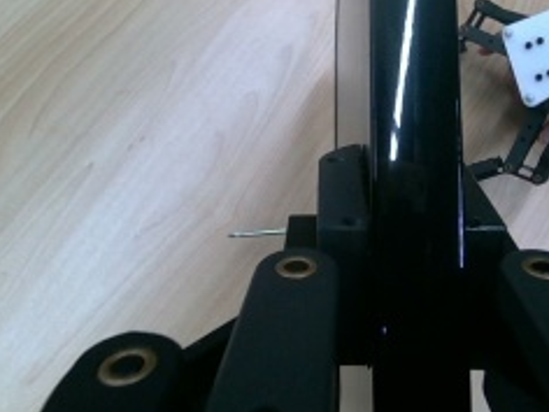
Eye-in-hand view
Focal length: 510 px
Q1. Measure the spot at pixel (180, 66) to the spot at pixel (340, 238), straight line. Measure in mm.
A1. 345 millimetres

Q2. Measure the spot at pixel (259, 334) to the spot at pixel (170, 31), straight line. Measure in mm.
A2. 377 millimetres

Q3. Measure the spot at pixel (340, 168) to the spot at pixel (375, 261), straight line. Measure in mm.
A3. 32 millimetres

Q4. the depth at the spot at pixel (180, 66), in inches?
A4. 15.7 inches

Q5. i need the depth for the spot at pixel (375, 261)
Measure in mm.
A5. 77 millimetres

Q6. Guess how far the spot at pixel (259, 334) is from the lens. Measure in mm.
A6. 64 millimetres

